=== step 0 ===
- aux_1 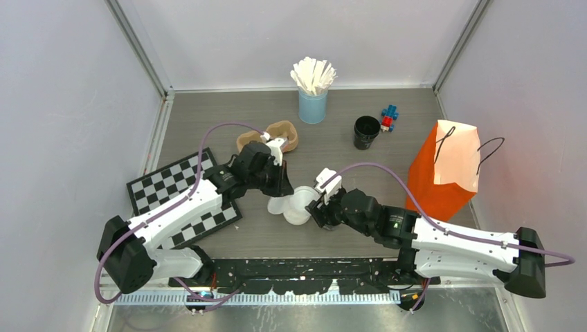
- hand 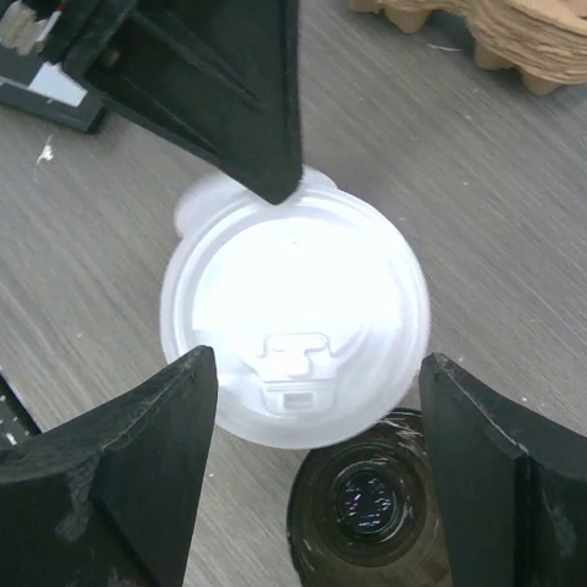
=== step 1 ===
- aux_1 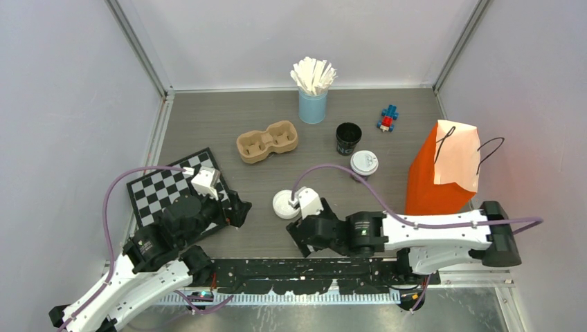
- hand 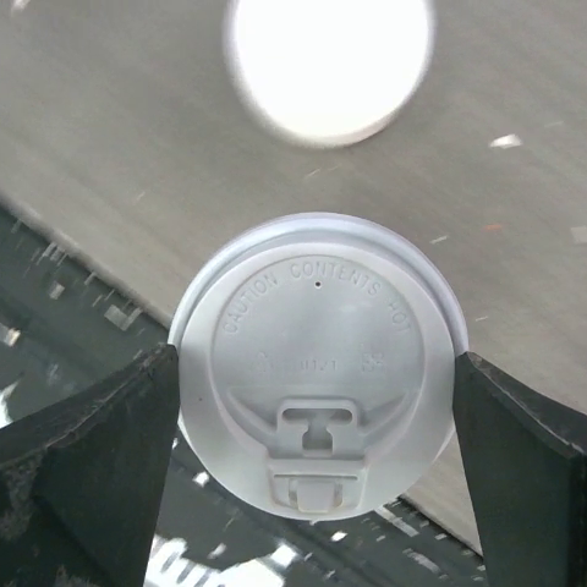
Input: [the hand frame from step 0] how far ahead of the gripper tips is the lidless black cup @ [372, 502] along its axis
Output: about 2.0 cm
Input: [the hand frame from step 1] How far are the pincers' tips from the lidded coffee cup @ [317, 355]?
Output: about 0.8 cm
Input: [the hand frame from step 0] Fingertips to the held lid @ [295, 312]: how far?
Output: about 3.9 cm
